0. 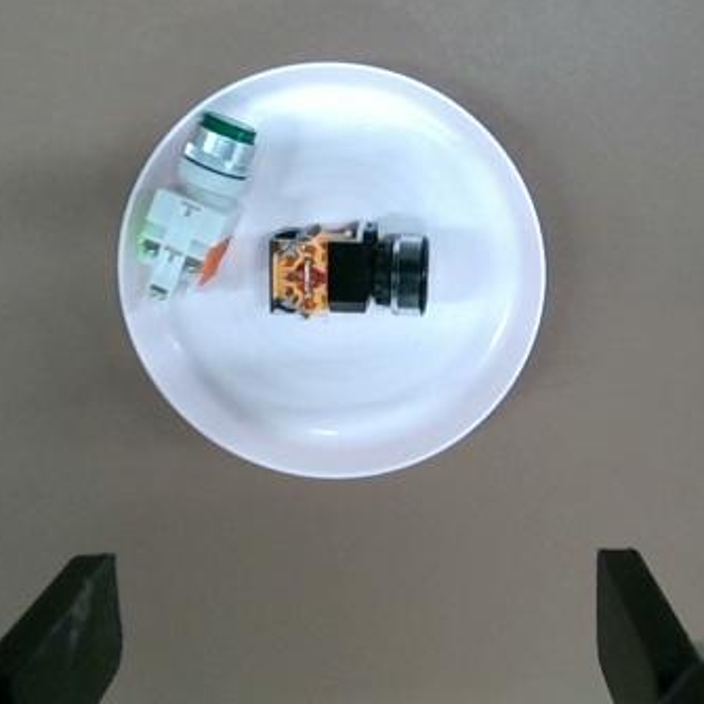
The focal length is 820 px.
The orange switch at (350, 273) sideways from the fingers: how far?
1.3 centimetres to the left.
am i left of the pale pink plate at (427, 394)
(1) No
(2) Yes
2
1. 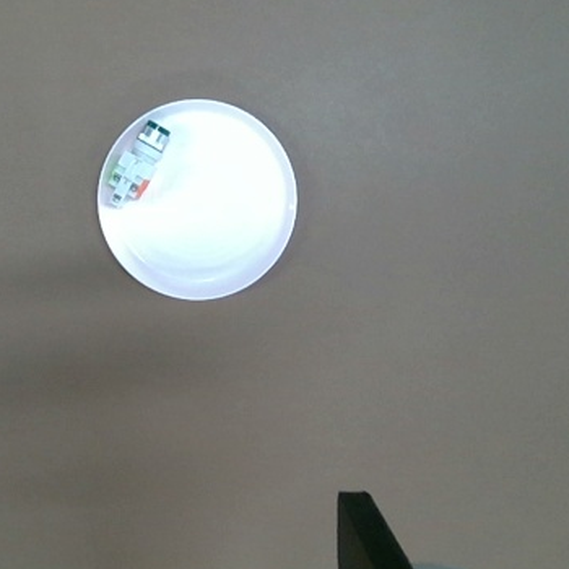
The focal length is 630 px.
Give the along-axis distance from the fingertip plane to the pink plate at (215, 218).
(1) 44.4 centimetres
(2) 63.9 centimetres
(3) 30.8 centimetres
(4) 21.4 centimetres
1
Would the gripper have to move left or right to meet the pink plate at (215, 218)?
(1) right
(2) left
1
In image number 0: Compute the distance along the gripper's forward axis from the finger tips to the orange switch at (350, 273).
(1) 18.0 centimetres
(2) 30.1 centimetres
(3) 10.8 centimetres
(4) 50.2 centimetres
1
